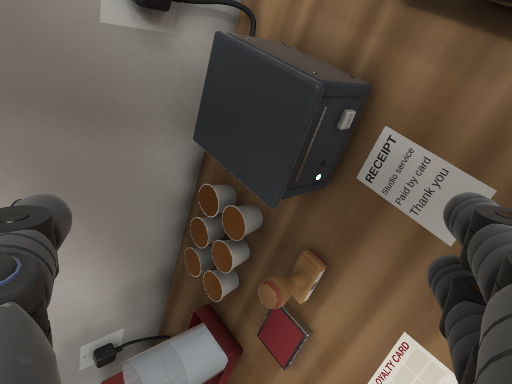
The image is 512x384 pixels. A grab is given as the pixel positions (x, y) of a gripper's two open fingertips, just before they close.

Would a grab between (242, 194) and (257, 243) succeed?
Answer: Yes

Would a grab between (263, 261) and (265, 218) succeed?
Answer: No

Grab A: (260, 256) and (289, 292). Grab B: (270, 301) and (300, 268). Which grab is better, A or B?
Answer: B

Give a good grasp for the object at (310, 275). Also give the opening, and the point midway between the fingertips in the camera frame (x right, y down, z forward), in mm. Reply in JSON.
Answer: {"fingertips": [[268, 272], [300, 306]], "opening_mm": 51, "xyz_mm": [30, 103, 369]}

